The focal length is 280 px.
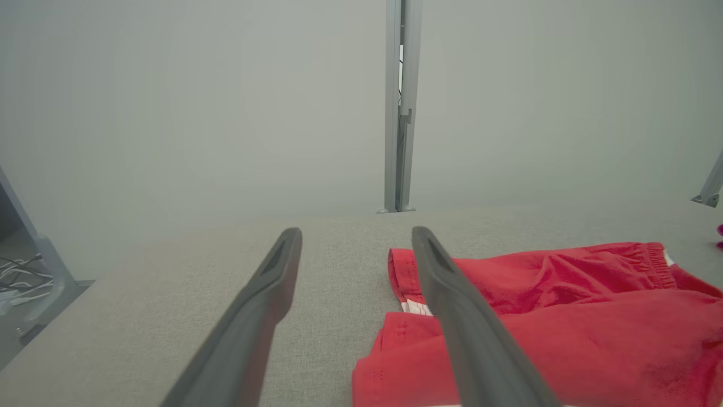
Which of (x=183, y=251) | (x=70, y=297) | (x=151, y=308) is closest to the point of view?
(x=151, y=308)

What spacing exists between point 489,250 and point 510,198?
54.9cm

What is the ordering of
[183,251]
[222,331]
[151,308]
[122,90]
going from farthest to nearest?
[122,90] > [183,251] > [151,308] > [222,331]

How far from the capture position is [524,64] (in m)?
0.663

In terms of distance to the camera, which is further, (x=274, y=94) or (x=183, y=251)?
(x=274, y=94)

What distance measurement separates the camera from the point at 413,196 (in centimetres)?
80.5

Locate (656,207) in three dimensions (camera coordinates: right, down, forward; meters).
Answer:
(0.527, 0.017, 0.475)

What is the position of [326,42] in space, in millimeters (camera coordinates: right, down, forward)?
(-76, -341, 606)

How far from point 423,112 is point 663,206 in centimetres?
50.4

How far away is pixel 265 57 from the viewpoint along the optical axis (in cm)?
60.8

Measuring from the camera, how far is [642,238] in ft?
1.209

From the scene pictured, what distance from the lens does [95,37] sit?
0.557 m

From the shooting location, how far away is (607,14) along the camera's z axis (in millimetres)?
623

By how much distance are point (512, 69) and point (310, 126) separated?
50.8 cm

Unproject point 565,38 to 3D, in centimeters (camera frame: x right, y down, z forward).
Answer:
(48.6, -38.0, 64.1)

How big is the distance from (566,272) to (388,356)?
0.199 metres

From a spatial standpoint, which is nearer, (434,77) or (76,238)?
(434,77)

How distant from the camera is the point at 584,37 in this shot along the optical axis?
0.642 m

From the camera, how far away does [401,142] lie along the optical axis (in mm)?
732

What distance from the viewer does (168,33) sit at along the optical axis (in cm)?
57.0

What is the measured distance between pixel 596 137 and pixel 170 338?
3.333 feet

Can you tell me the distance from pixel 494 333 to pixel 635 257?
0.338 metres

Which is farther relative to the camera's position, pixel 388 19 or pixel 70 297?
pixel 70 297
